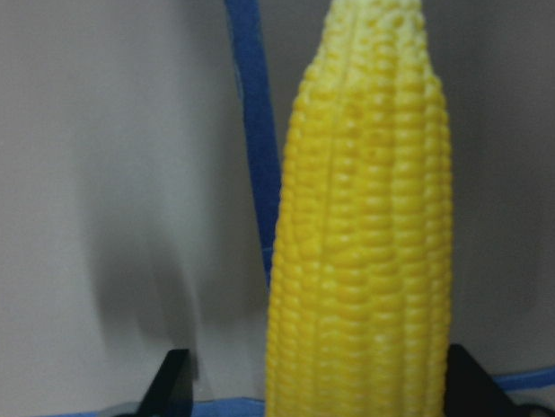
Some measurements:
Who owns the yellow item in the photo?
Can't tell from the photo
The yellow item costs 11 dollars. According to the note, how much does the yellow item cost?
11 dollars
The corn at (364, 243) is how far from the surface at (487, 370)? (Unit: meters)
approximately 0.092 metres
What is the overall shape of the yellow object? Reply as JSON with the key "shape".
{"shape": "elongated, tapering toward the top"}
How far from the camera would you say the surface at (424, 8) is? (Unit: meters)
approximately 0.126 metres
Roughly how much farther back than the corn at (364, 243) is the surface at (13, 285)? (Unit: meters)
approximately 0.049 metres
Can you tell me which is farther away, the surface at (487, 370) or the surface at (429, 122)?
the surface at (487, 370)
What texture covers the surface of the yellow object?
Rows of bumpy kernels
